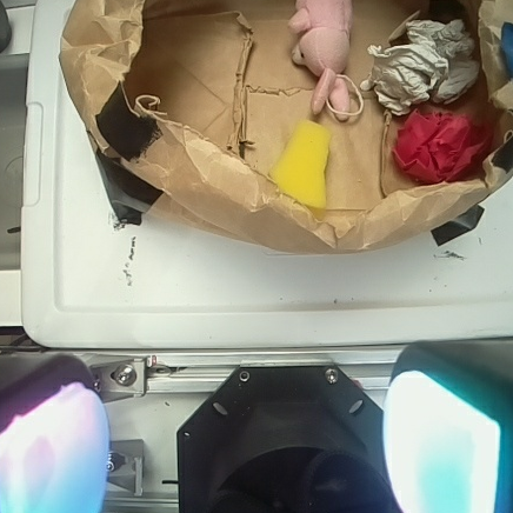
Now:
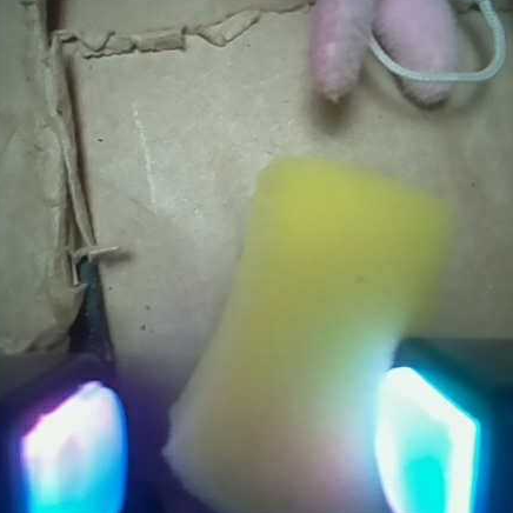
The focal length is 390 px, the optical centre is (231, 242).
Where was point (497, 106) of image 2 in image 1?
[361, 124]
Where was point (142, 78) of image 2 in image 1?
[266, 100]
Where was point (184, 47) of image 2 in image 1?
[278, 94]
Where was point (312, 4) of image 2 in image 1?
[314, 89]
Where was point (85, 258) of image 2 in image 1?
[242, 144]
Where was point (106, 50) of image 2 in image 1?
[257, 91]
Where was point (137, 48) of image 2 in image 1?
[265, 92]
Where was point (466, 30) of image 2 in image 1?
[356, 102]
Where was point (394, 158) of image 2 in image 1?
[330, 133]
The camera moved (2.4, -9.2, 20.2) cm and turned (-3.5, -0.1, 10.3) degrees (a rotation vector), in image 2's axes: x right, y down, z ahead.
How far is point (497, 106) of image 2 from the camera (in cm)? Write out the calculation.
In image 1: (361, 124)
Lens distortion: too large to triangulate
Estimated depth ≈ 7.5 cm
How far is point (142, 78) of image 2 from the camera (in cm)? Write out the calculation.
In image 1: (266, 100)
Lens distortion: small
Corrected for the turn = (266, 100) rotated by (3.5, 0.1, -10.3) degrees = (239, 68)
Disparity in x = 239 - 142 = 97 px
Pixels from centre = 239 - 231 = 8 px
Depth = (focal length * move right - pixels from centre * move ahead) / disparity = (390 * 2.4 - 8 * 20.2) / 97 = (936 - 161.6) / 97 = 774.4 / 97 = 8.0 cm
